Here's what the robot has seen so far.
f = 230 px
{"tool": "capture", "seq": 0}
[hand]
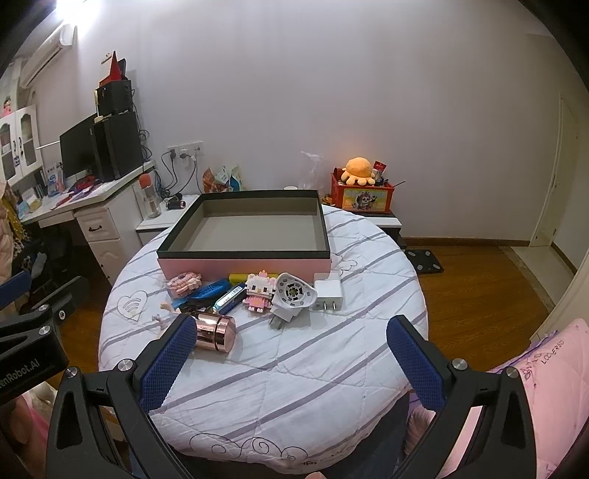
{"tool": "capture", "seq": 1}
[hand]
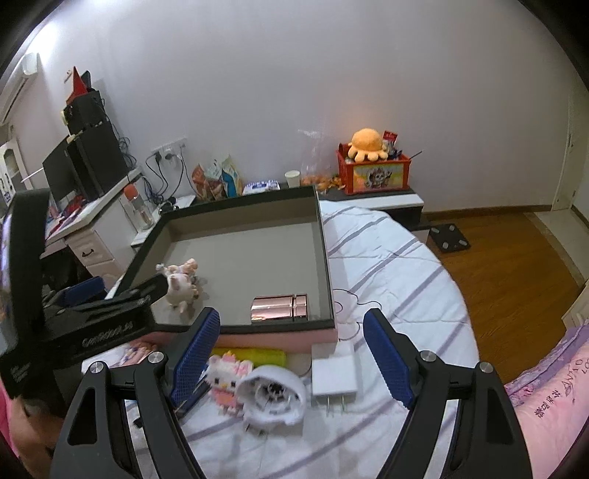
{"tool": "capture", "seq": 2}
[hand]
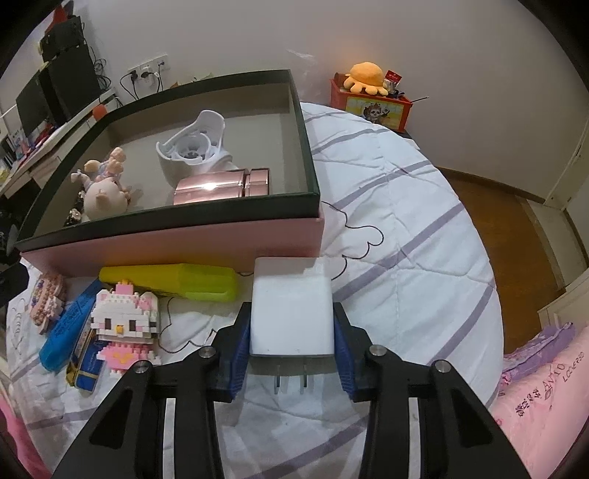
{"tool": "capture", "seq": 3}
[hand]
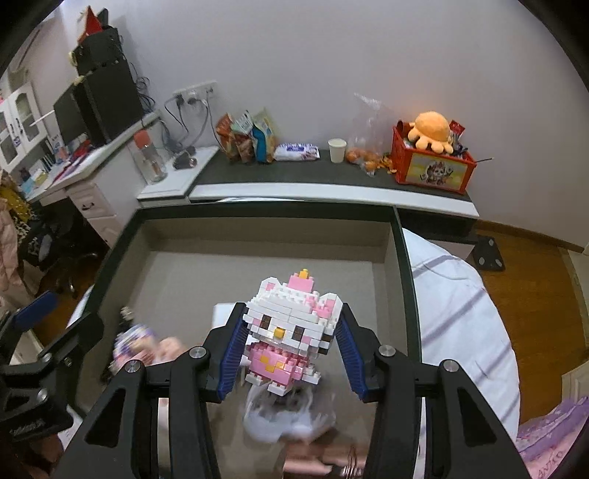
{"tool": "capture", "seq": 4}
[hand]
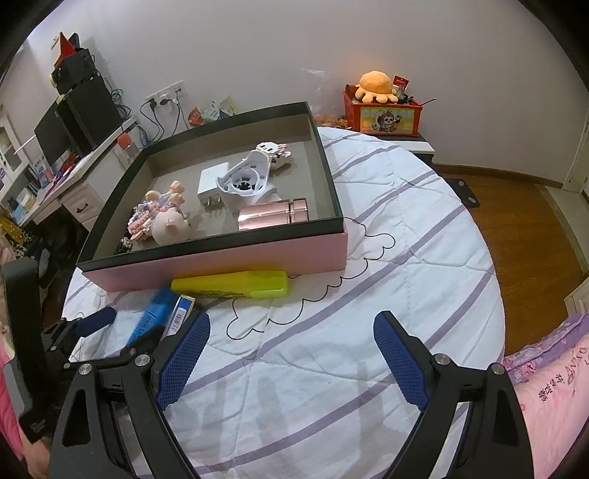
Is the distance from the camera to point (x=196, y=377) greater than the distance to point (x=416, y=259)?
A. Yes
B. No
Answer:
B.
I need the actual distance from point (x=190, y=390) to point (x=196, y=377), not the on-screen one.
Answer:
1.2 cm.
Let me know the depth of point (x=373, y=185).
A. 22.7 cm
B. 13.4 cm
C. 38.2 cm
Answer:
A.
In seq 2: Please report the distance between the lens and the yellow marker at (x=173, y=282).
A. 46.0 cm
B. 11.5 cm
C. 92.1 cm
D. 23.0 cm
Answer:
B.
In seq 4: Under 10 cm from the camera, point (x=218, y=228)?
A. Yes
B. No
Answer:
B.
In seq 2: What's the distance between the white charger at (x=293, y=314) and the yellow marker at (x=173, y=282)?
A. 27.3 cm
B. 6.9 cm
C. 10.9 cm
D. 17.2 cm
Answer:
B.
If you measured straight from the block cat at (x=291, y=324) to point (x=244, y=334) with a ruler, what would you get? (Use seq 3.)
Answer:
2.3 cm.
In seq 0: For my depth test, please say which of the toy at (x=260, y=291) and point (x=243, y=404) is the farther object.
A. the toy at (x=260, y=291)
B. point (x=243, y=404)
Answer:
A.
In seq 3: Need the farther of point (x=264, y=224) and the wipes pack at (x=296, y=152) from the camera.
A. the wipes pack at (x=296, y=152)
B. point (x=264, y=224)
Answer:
A.
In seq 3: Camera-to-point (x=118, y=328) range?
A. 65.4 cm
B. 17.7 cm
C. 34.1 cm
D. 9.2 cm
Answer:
B.
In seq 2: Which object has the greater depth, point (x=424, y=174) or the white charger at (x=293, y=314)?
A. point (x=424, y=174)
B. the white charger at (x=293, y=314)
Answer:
A.
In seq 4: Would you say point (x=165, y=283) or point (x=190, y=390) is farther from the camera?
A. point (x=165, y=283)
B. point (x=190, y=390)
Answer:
A.
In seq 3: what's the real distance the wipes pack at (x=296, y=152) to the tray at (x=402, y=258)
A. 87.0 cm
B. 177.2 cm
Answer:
A.
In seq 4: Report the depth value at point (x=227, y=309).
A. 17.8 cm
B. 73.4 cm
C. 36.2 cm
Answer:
A.
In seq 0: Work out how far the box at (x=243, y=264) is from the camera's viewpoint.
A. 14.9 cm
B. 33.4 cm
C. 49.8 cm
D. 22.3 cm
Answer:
B.
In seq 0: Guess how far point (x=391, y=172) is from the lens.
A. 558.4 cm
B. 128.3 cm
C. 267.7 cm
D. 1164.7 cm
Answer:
B.
